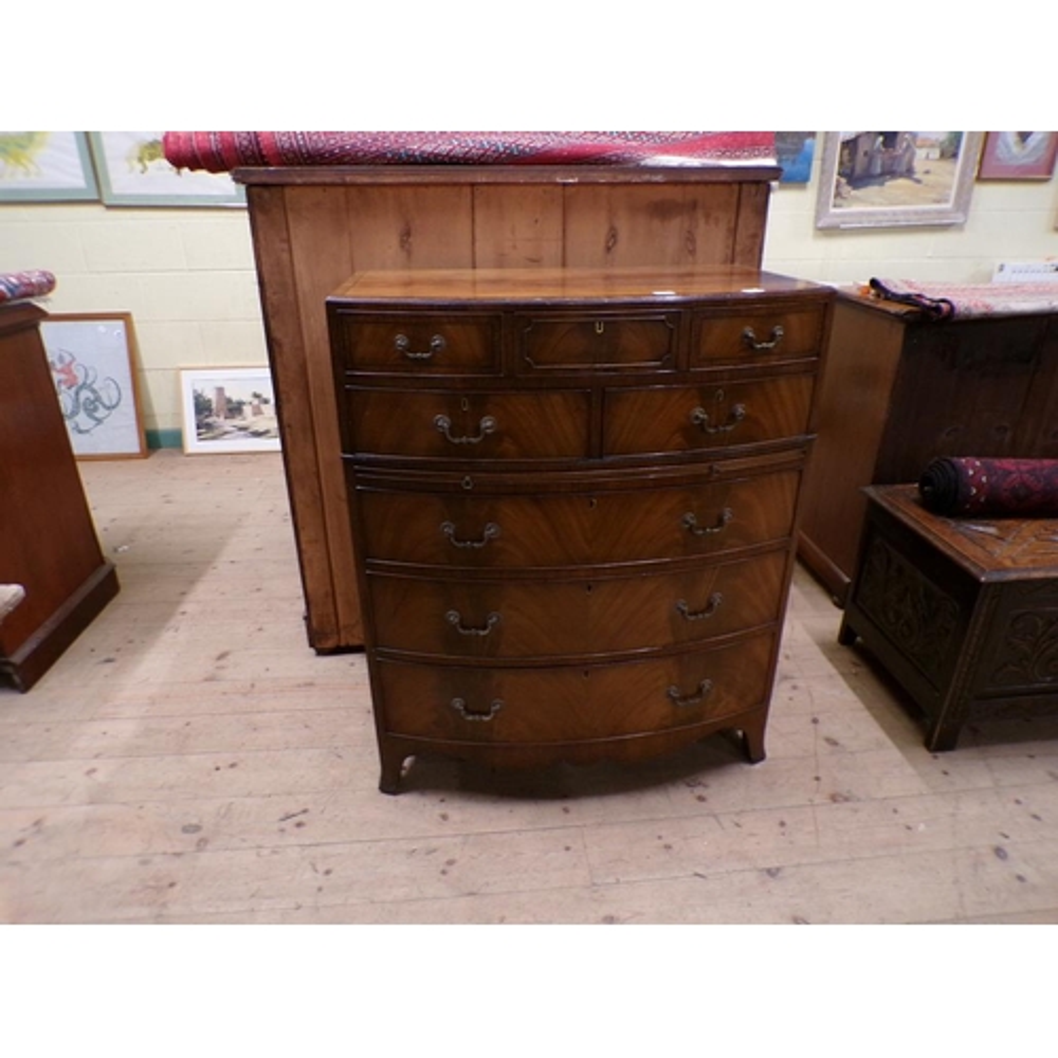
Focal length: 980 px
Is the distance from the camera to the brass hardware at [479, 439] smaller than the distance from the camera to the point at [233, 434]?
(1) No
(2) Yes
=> 2
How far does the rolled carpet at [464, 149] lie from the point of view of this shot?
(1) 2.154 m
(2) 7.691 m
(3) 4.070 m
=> 1
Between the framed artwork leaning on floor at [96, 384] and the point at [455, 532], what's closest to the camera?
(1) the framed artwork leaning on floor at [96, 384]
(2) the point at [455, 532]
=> 2
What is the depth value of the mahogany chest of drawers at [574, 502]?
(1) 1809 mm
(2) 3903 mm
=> 1
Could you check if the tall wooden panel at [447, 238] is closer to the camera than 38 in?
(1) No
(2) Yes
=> 1
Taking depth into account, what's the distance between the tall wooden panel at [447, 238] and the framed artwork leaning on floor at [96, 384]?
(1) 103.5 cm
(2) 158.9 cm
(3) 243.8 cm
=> 3
